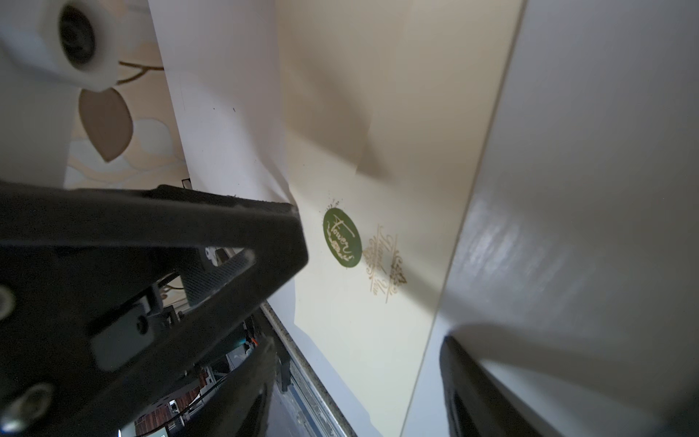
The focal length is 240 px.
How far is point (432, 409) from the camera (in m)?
0.114
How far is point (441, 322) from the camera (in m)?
0.096
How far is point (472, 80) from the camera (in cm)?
6.6
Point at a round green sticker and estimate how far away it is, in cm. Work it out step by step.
Location: (343, 240)
Edges: (329, 209), (355, 265)
Apparent size = √((355 − 329)² + (265 − 209)²) = 62 px
Actual size ≈ 3.1 cm
Distance from the camera = focal length × actual size ÷ apparent size = 240 × 3.1 ÷ 62 = 12.0 cm
